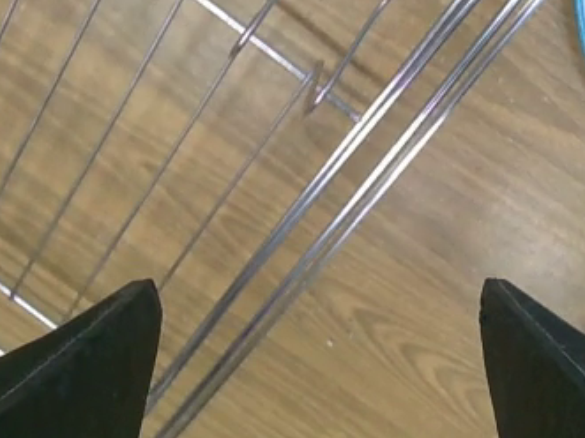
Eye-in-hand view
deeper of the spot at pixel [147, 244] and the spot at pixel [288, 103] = the spot at pixel [147, 244]
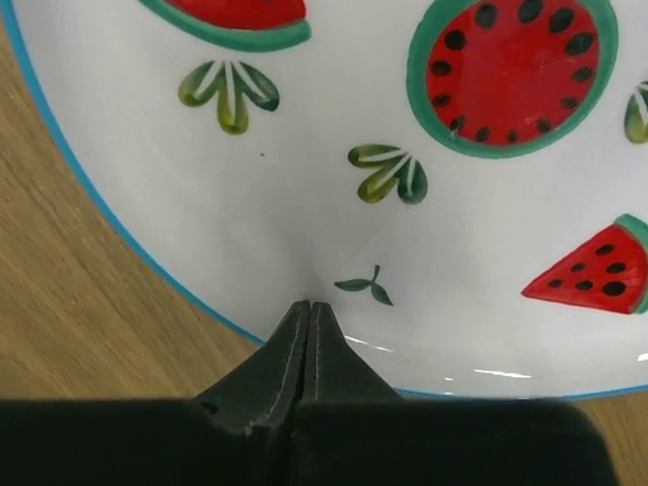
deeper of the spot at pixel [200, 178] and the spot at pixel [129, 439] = the spot at pixel [200, 178]
